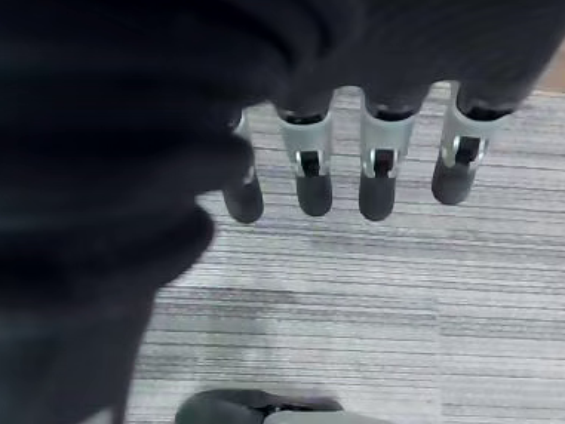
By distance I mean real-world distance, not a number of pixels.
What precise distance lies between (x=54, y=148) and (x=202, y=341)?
1.678ft

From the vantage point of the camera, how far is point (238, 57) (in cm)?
6.7

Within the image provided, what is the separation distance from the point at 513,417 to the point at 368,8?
0.56 metres

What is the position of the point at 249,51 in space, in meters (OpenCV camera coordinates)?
(-0.004, -0.023, 0.068)

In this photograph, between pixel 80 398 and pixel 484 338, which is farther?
pixel 484 338

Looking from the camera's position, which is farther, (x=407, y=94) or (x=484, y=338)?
(x=484, y=338)

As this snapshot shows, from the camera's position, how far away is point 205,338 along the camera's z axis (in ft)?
1.76

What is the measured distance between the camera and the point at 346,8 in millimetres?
78

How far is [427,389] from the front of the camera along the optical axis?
1.683 ft

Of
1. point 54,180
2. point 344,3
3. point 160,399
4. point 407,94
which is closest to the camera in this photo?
point 54,180

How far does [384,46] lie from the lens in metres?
0.09

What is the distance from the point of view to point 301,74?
3.60 inches

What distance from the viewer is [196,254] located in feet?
0.24

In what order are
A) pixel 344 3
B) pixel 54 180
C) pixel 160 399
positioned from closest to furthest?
pixel 54 180 → pixel 344 3 → pixel 160 399

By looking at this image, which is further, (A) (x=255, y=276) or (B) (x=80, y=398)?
(A) (x=255, y=276)

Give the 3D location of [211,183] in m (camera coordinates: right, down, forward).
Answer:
(-0.011, -0.004, 0.073)

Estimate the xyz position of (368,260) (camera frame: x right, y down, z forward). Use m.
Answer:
(0.104, 0.059, 0.554)

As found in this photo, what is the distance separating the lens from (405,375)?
1.697ft

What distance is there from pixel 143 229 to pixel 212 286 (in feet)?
1.64

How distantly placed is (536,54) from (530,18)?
0.051 ft

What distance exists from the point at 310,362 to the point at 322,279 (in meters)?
0.10

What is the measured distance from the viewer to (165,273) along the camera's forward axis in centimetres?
6.9
